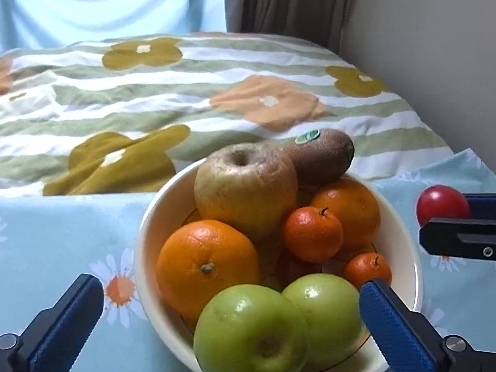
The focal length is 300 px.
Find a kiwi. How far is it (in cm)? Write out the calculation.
Location: (321, 157)
Endpoints: (311, 132), (334, 180)
Size in pixels = sqrt((334 - 311)^2 + (180 - 132)^2) = 53 px
Actual size ≈ 3.9 cm
Distance = focal length * actual size / size in pixels = 300 * 3.9 / 53 = 22.1 cm
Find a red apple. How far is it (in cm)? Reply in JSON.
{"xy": [443, 204], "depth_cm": 12.6}
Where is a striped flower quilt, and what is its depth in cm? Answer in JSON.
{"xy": [86, 106], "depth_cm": 67.9}
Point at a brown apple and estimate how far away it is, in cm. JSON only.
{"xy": [245, 189], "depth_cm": 18.2}
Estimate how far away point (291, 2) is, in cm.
115.8
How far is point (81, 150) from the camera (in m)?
0.565
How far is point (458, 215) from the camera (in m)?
0.124
